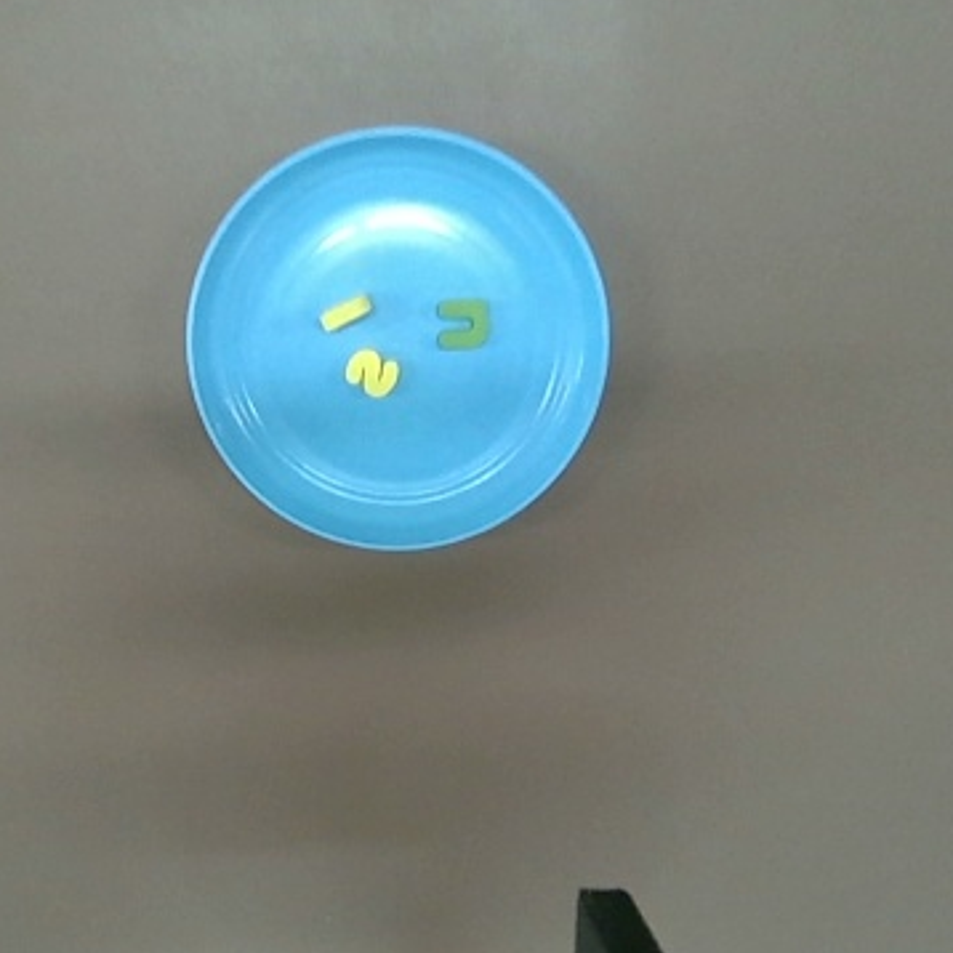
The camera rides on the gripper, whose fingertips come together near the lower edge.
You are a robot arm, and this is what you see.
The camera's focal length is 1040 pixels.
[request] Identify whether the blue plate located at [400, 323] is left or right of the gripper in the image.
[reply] right
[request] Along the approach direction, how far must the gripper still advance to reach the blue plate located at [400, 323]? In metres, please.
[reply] 0.346 metres
